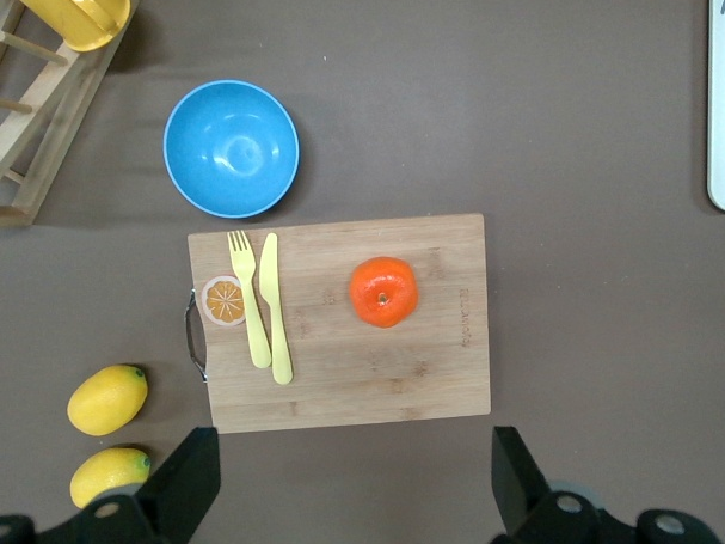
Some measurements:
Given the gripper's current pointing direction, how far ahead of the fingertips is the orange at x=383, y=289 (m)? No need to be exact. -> 0.30 metres
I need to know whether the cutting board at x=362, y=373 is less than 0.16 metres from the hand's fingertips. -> no
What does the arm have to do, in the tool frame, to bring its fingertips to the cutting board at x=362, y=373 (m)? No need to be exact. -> left: 0.02 metres, down: 0.10 metres, forward: 0.37 metres
